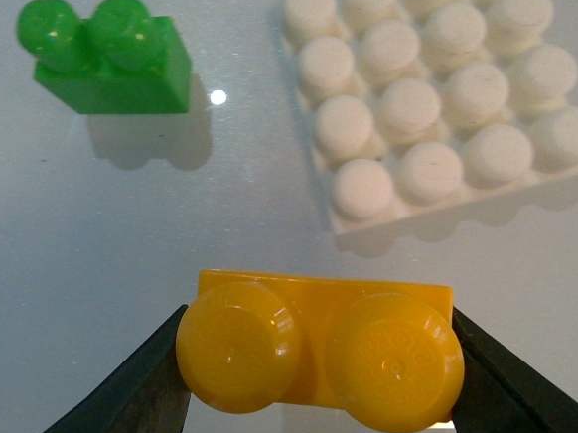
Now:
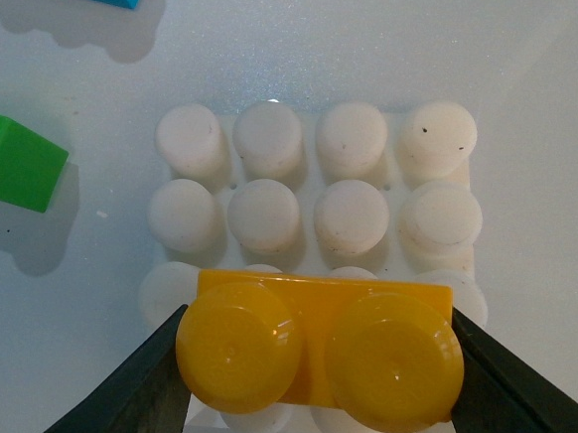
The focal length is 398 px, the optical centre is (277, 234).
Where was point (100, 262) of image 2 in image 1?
[248, 141]
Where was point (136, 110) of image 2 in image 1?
[235, 19]
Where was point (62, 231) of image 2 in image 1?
[206, 127]
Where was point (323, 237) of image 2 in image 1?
[441, 50]
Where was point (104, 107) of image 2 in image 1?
[207, 23]
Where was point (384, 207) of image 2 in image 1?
[479, 15]
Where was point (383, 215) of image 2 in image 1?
[481, 20]
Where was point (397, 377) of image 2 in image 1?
moved
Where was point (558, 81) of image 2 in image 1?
out of view
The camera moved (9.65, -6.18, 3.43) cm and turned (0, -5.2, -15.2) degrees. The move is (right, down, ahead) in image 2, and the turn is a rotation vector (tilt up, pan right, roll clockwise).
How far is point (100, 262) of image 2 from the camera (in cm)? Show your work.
Match in image 1: (248, 141)
Lens distortion: small
With the camera's turn undone = (248, 141) rotated by (0, 5.2, 15.2) degrees = (309, 141)
Disparity in x = 309 - 100 = 209 px
Pixels from centre = 309 - 277 = 32 px
Depth = (focal length * move right - pixels from centre * move ahead) / disparity = (398 * 9.65 - 32 * 3.43) / 209 = (3840.7 - 109.76) / 209 = 3730.94 / 209 = 17.9 cm
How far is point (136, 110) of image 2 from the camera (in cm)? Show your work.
Match in image 1: (235, 19)
Lens distortion: small
With the camera's turn undone = (235, 19) rotated by (0, 5.2, 15.2) degrees = (329, 20)
Disparity in x = 329 - 136 = 193 px
Pixels from centre = 329 - 277 = 52 px
Depth = (focal length * move right - pixels from centre * move ahead) / disparity = (398 * 9.65 - 52 * 3.43) / 193 = (3840.7 - 178.36) / 193 = 3662.34 / 193 = 19.0 cm
